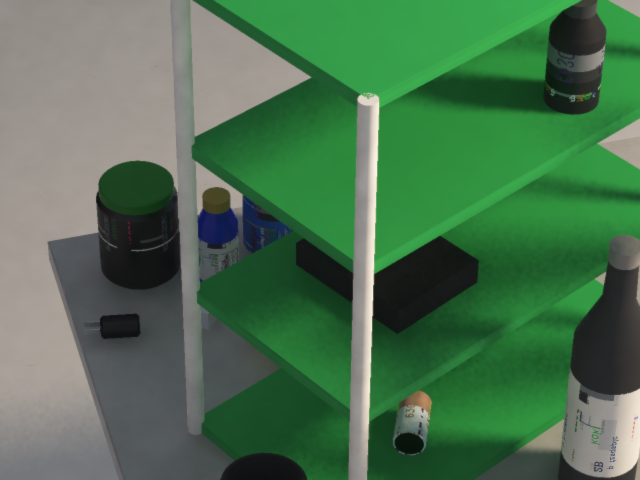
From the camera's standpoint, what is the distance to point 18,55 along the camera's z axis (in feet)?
13.325

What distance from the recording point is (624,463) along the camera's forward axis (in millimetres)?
2095

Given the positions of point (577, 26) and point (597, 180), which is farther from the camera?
point (597, 180)

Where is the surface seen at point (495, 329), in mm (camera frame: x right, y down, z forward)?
(166, 85, 2041)

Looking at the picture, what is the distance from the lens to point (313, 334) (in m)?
2.033

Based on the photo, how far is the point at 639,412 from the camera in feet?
6.766

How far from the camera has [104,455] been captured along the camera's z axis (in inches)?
127.73

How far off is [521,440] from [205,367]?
1.130 ft

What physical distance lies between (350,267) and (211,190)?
49.0 cm

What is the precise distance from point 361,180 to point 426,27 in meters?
0.145

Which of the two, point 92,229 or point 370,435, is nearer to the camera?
point 370,435

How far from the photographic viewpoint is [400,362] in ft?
6.576

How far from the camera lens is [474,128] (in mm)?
1993

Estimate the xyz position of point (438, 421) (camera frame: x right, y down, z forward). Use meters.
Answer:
(0.120, 0.184, 2.195)

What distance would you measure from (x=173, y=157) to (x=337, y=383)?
6.166ft

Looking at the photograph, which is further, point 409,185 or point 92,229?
point 92,229

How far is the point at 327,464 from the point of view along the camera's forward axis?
214.7 centimetres
